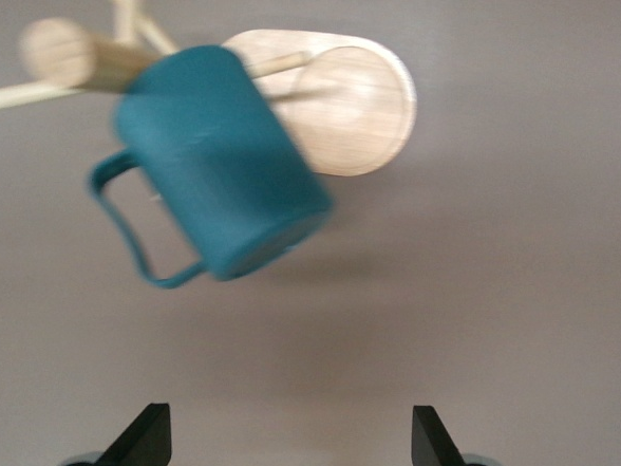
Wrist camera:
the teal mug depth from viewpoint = 7.3 in
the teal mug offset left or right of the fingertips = 1.8 in to the left
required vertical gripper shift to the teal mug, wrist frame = 4.8 in up
